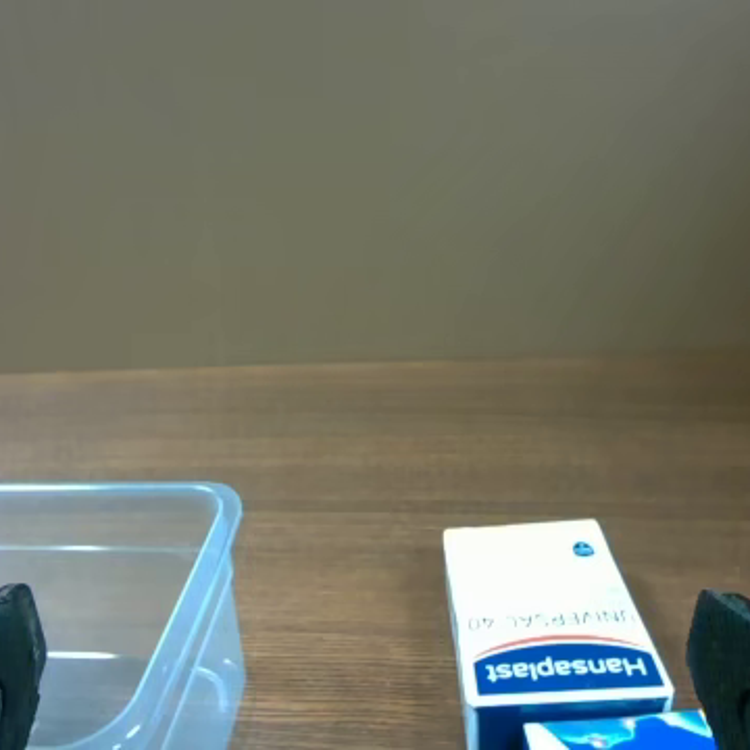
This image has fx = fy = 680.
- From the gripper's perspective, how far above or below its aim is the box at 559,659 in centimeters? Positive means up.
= -14.8
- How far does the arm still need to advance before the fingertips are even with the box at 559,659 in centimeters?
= 12.9
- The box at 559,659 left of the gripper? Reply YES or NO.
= NO.
